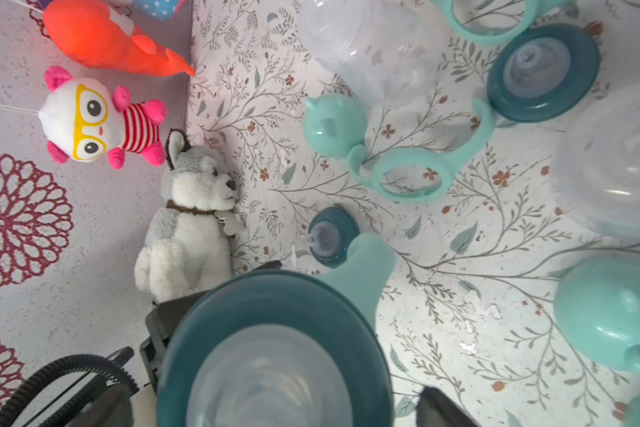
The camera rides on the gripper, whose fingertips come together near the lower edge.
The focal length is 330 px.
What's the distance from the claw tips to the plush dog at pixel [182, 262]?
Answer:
About 41.2 cm straight-line.
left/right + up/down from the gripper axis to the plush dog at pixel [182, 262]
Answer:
It's 14.0 cm left and 17.9 cm down in the gripper's frame.
